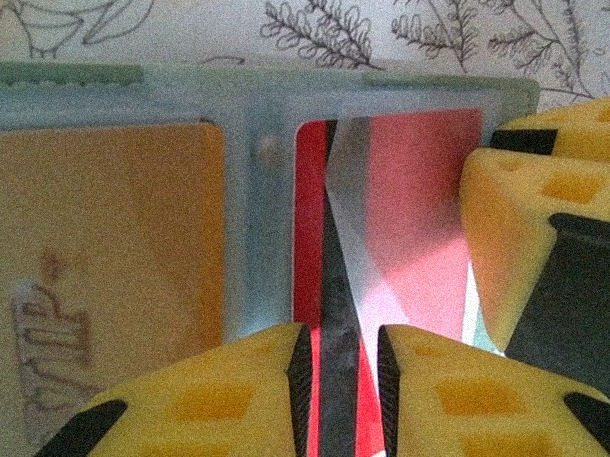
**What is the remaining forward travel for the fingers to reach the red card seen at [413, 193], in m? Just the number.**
0.027

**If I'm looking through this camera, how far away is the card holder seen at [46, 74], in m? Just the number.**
0.071

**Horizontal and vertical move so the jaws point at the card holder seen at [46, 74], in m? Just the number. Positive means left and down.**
[0.044, -0.053]

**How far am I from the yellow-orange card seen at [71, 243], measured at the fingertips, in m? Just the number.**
0.052

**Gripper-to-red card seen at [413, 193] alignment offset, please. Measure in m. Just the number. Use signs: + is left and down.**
[-0.016, -0.019]

